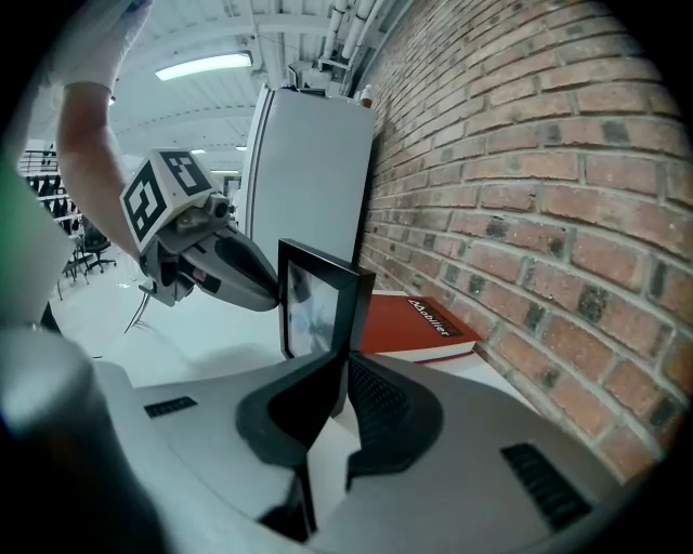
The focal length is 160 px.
- Work out how far the grey cabinet near (308,162) is from the camera's viewpoint.
[A] 1.30 metres [B] 0.62 metres [C] 0.30 metres [D] 2.73 metres
- B
- How far off is the point at (376,183) from whoever took this picture?
[A] 0.75 metres [B] 0.47 metres [C] 1.20 metres [D] 0.30 metres
- A
- Depth estimate for the point at (414,312), please.
[A] 0.30 metres [B] 0.50 metres [C] 0.18 metres [D] 0.11 metres
- A
- What is the depth value of the point at (375,321)?
[A] 0.08 metres [B] 0.14 metres [C] 0.26 metres [D] 0.47 metres
- C
- distance from camera to the point at (355,200)?
[A] 0.48 metres [B] 0.73 metres
- B
- I'd like the distance from the camera to the point at (224,243).
[A] 0.31 metres [B] 0.61 metres [C] 0.16 metres [D] 0.08 metres
- C
